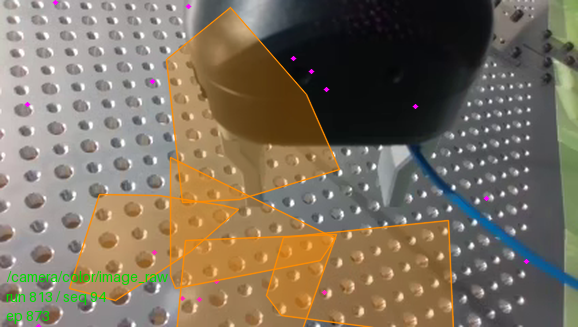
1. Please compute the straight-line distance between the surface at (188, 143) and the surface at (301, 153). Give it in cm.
7.2 cm
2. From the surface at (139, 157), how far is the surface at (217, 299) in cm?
9.0 cm
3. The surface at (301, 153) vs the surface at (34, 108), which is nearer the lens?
the surface at (34, 108)
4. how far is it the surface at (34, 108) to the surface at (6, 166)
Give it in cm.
3.9 cm
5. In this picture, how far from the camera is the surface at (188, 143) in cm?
24.7 cm
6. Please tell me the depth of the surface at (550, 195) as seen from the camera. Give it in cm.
33.0 cm
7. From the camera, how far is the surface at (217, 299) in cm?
20.7 cm
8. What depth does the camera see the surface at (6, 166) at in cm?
20.6 cm
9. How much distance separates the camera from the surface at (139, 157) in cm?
23.2 cm
